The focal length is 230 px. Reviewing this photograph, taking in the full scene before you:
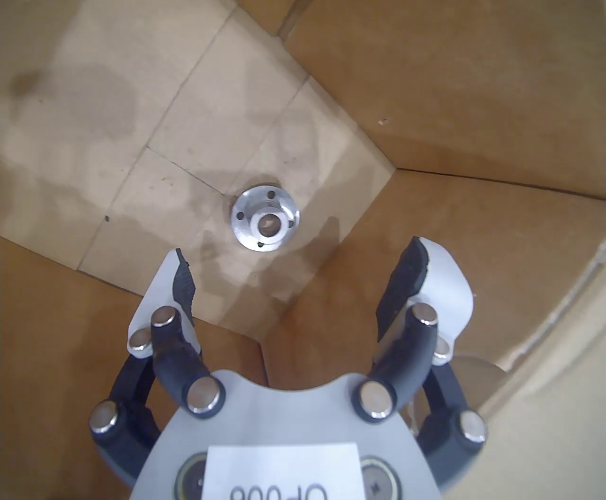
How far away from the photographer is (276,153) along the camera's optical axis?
0.603ft

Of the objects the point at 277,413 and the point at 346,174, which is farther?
the point at 346,174

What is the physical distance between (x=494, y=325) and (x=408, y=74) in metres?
0.128

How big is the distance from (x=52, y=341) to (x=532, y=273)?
245 mm

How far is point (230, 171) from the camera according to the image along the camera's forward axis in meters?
0.179

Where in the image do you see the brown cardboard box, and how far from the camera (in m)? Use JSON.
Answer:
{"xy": [94, 94], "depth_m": 0.133}

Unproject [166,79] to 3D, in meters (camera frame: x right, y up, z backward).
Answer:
(-0.085, 0.109, -0.144)

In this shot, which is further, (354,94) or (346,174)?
(346,174)

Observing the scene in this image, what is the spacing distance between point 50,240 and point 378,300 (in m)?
0.239

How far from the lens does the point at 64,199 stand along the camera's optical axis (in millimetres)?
148

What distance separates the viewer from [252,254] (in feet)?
0.689

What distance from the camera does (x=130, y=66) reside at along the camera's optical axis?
0.135m

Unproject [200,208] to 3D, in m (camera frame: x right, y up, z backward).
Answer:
(-0.076, 0.028, -0.182)

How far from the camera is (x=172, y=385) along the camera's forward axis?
64mm

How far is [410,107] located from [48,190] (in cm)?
23.9

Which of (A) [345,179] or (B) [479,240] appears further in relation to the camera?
(A) [345,179]

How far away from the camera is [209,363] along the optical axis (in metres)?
0.183

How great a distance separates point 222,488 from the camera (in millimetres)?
43
